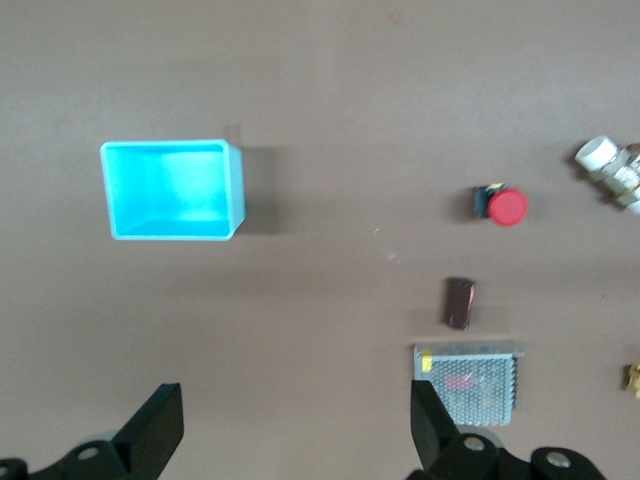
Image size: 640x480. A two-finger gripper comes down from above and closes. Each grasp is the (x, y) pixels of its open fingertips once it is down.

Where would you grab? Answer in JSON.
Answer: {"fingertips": [[183, 220], [185, 242]]}

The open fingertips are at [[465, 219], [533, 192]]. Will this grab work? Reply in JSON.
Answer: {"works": true}

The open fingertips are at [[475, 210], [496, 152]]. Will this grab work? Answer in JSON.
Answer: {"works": false, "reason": "slips"}

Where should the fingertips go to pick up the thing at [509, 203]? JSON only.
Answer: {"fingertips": [[486, 229], [509, 178]]}

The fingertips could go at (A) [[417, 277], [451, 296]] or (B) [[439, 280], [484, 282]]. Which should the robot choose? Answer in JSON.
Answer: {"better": "B", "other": "finger_hits_object"}

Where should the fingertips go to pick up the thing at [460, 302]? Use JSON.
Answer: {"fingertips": [[441, 299], [476, 302]]}

